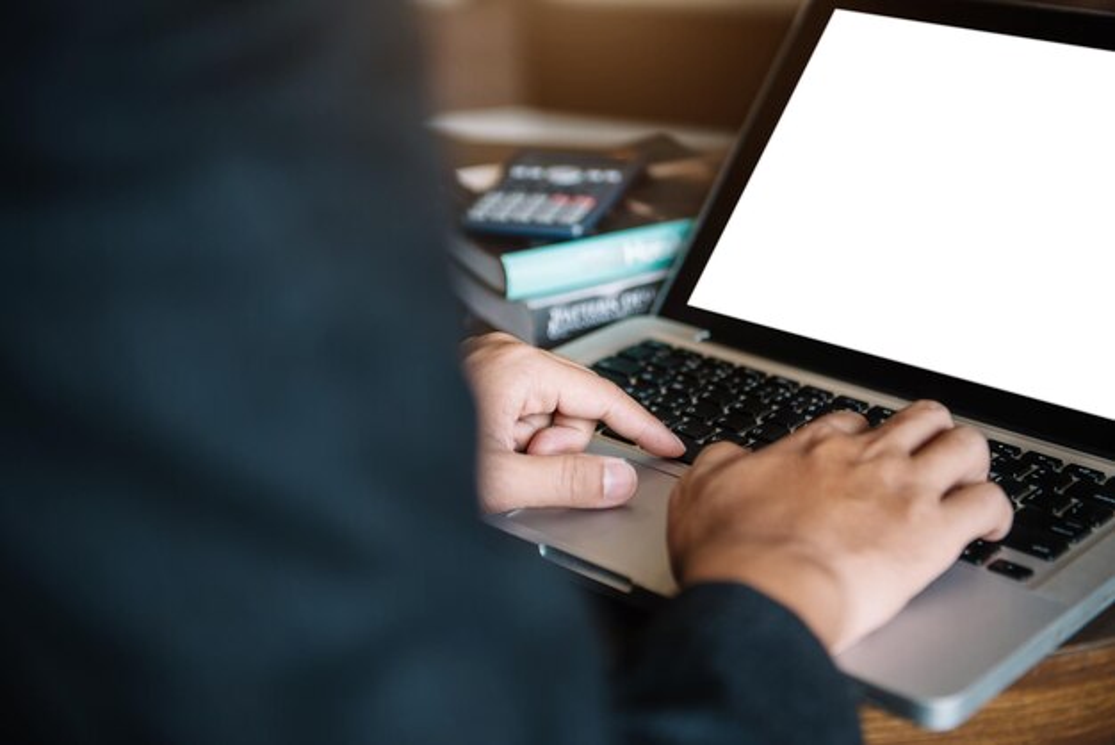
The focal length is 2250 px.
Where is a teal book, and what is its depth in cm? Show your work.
Pixel: (601, 252)
Opposite edges: (483, 280), (708, 191)
Span in pixels = sqrt((708 - 483)^2 + (280 - 191)^2) = 242 px
Real span: about 18.4 cm
Depth = focal length * real span / span in pixels = 2250 * 18.4 / 242 = 171.1 cm
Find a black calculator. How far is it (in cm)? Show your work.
Pixel: (551, 195)
Opposite edges: (463, 218), (640, 171)
Span in pixels = sqrt((640 - 463)^2 + (218 - 171)^2) = 183 px
Real span: about 14.5 cm
Depth = focal length * real span / span in pixels = 2250 * 14.5 / 183 = 178.3 cm
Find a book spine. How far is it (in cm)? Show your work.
Pixel: (594, 259)
Opposite edges: (506, 282), (688, 236)
Span in pixels = sqrt((688 - 506)^2 + (282 - 236)^2) = 188 px
Real span: about 14.1 cm
Depth = focal length * real span / span in pixels = 2250 * 14.1 / 188 = 168.8 cm
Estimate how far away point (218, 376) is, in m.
0.975
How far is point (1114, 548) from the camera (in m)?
1.305
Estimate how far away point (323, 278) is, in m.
0.980
